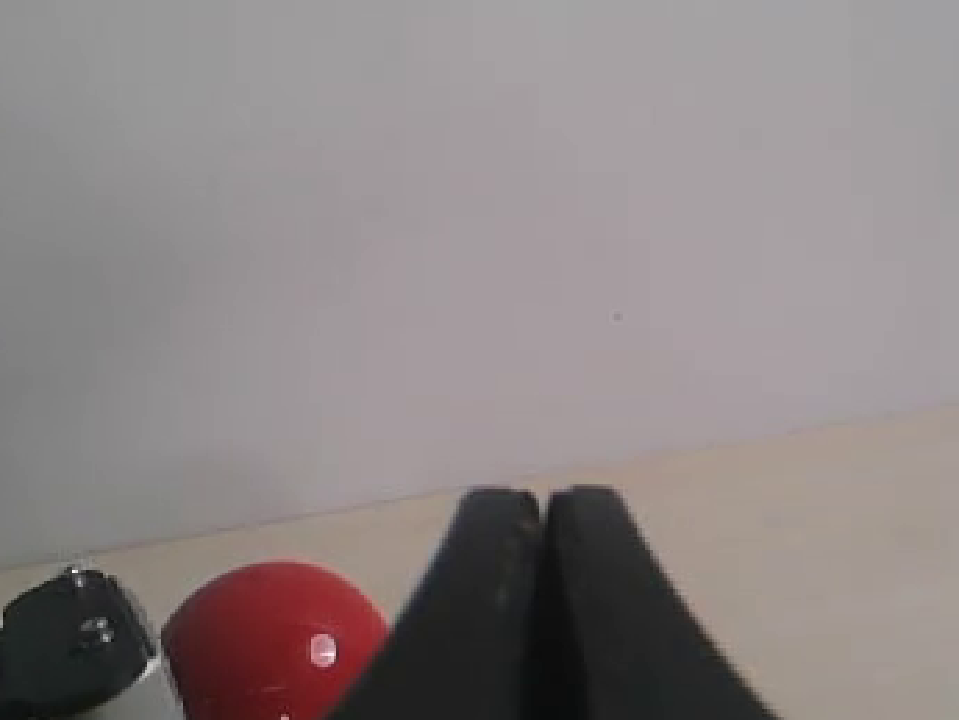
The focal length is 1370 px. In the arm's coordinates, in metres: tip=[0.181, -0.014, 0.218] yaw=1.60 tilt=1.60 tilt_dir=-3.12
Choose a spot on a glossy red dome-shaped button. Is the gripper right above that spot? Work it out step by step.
Glossy red dome-shaped button: at (276, 660)
Where the gripper would land: below the picture
Offset right in the picture ≈ -0.119 m
Offset up in the picture ≈ 0.296 m
Picture right, in the arm's axes = (cos(yaw), sin(yaw)) = (cos(1.60), sin(1.60)) = (-0.029, 1.000)
Picture up, in the arm's axes = (-sin(yaw), cos(yaw)) = (-1.000, -0.029)
Move = offset right * picture right + offset up * picture up = -0.119 * (-0.029, 1.000) + 0.296 * (-1.000, -0.029) = (-0.293, -0.128) m
New position = tip + move = (0.181, -0.014) + (-0.293, -0.128) = (-0.112, -0.142) m
Length of the move = sqrt((-0.293)^2 + (-0.128)^2) = 0.320 m
Lined up (within 0.02 m)? 0.320 >= 0.02, so no
